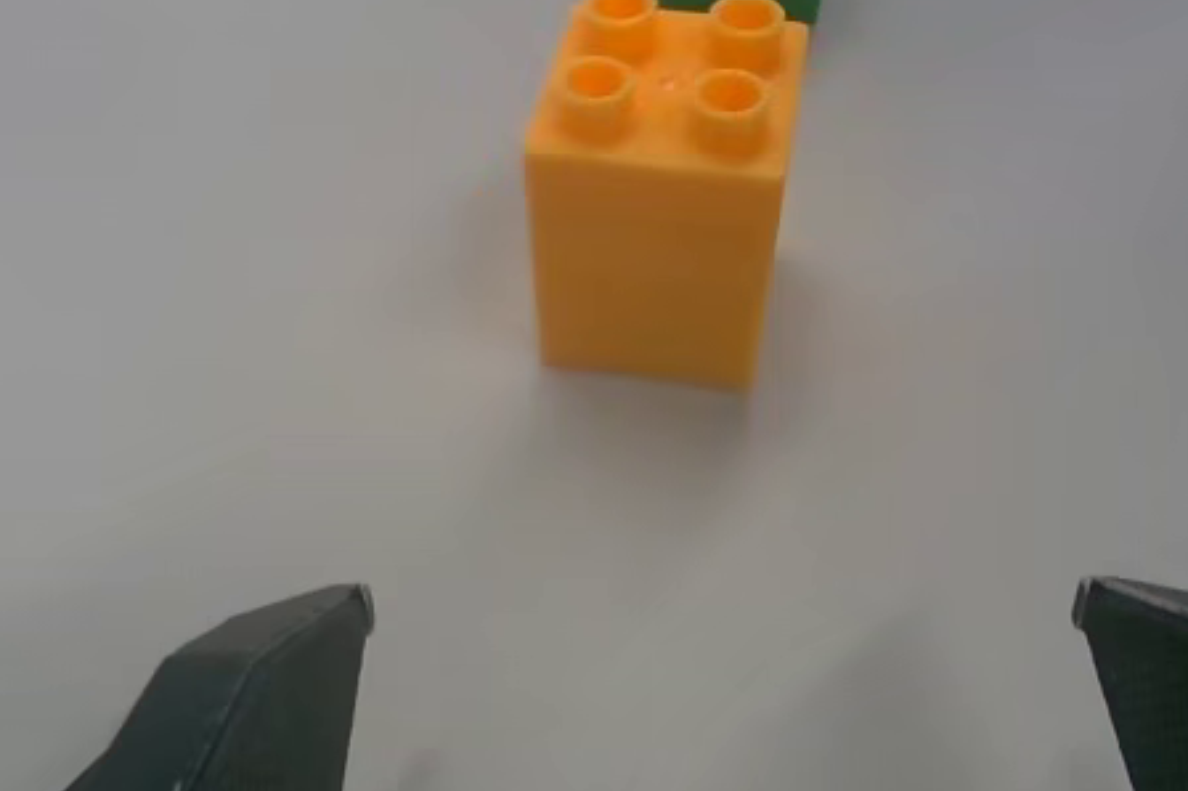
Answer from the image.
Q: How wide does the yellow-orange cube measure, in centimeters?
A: 3.1 centimeters
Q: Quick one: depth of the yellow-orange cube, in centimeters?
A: 12.5 centimeters
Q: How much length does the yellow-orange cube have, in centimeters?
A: 4.8 centimeters
